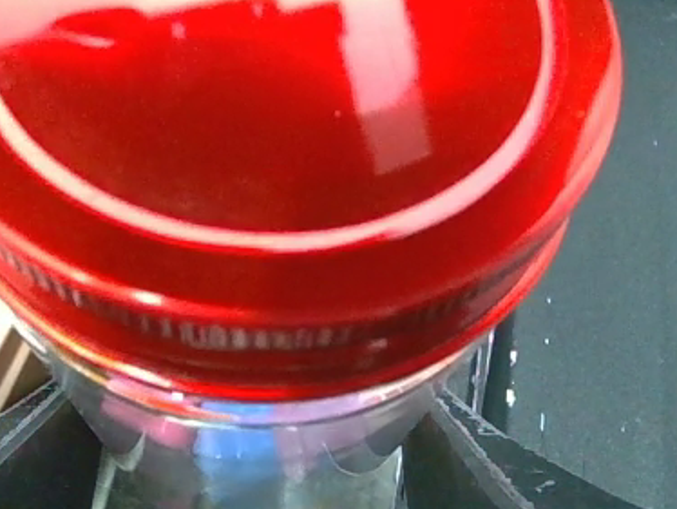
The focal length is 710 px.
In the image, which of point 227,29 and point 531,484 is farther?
point 531,484

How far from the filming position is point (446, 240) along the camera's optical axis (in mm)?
56

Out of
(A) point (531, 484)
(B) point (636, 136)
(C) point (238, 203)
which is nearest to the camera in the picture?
(C) point (238, 203)

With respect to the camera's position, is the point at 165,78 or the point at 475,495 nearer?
the point at 165,78

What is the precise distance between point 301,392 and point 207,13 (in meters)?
0.034

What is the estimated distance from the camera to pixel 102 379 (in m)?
0.065

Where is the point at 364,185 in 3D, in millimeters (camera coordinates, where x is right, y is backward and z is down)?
(2, -57, -5)

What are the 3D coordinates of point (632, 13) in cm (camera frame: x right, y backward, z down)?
(9.6, -24.4, -7.8)

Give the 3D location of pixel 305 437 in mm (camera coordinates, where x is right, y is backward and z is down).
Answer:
(-4, -79, 21)

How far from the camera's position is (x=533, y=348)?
184 mm

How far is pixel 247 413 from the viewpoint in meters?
0.064

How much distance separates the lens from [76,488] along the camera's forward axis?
0.376ft

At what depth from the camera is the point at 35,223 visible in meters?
0.052

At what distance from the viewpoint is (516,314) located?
188 mm

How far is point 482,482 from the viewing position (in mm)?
88

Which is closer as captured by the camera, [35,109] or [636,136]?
[35,109]

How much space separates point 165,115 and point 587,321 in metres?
0.156

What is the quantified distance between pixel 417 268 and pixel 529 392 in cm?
13.4

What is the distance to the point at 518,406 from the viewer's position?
17.6 cm

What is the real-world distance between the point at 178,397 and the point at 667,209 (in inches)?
7.20

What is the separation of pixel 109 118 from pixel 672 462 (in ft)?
0.538

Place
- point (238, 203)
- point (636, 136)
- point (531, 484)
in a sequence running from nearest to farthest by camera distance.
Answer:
1. point (238, 203)
2. point (531, 484)
3. point (636, 136)
